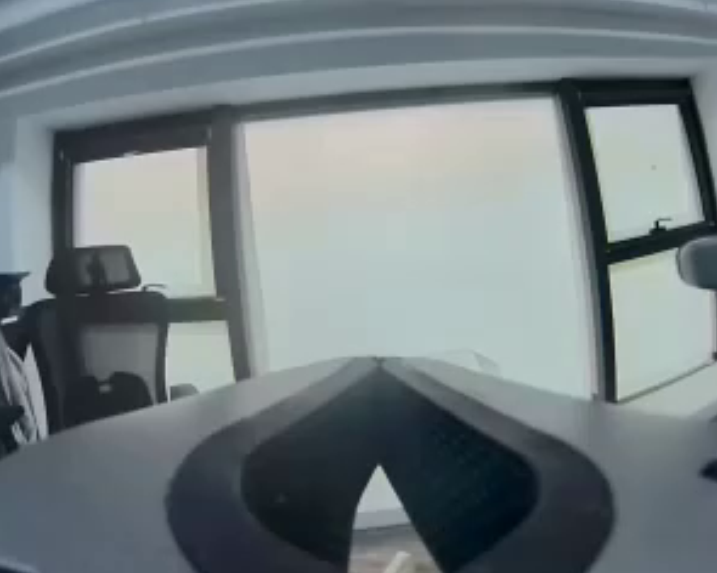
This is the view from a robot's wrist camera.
Operator: From the camera, how far is the spot at (283,217), in feet? Leave out the unit.
Robot: 5.5
Operator: How far apart, point to point, are the spot at (655,3) and the spot at (283,217), in feet? Leave out the unit.
Robot: 7.0
Operator: Find the distance between the spot at (655,3) and the camera. Measure in feet. Leave out the unit.
Robot: 3.6
Operator: Estimate the camera's range to the spot at (523,275). Measure in feet. Leave out the unit.
Robot: 5.6
Operator: How far is the spot at (421,302) from me, looking through this camera, in feet? Leave out the unit.
Robot: 5.6
Operator: how far away is the spot at (343,302) from the camera in this shot
Measure in feet. Leave out the unit.
Robot: 5.6
Operator: Depth reading at the spot at (601,244), in feet? Leave out the unit.
Robot: 5.3
Operator: How far away from the viewer does the spot at (535,103) sit, in feet? Leave out the unit.
Robot: 5.2
